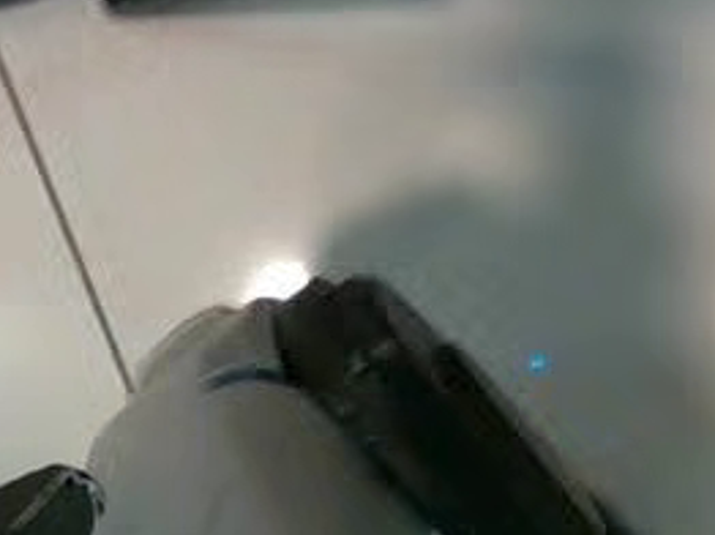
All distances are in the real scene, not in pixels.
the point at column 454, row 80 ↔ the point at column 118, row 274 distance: 181 millimetres
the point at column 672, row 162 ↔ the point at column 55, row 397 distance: 311 millimetres
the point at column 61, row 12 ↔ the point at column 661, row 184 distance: 290 millimetres
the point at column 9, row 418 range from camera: 532 millimetres
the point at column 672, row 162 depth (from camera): 522 millimetres
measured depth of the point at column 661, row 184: 522 millimetres
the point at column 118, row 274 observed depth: 531 millimetres
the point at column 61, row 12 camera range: 531 millimetres
